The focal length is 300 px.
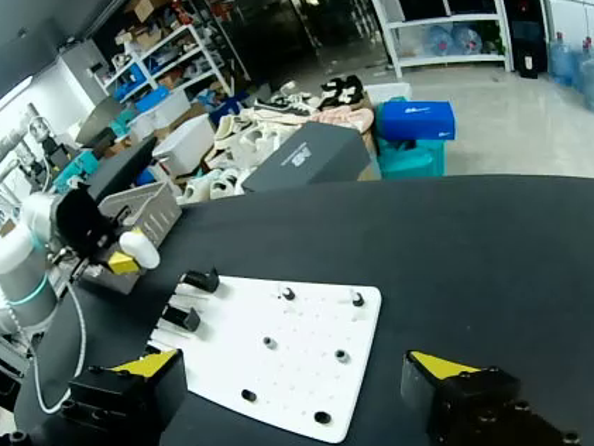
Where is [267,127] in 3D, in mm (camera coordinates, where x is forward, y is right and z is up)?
(1101, -113, 368)

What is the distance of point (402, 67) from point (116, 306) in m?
3.399

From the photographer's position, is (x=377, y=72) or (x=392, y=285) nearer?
(x=392, y=285)

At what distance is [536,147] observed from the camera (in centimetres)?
132.9

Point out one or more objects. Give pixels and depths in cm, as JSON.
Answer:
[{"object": "board", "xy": [292, 359], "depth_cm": 27.1}]

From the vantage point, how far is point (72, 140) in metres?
3.460

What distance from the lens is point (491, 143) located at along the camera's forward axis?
1.514 metres

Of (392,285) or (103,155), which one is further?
(103,155)

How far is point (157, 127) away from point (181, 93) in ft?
1.328

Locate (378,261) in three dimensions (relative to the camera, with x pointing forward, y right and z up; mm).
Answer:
(324, 92, -43)

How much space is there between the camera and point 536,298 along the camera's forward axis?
0.211 m

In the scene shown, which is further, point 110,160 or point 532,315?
point 110,160

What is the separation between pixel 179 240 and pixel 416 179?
16.72 inches

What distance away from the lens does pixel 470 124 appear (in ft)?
5.634

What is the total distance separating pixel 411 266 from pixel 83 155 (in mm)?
2289

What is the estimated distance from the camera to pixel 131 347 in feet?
1.247

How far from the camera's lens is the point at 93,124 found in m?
3.159

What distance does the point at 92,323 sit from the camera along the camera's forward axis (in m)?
0.471
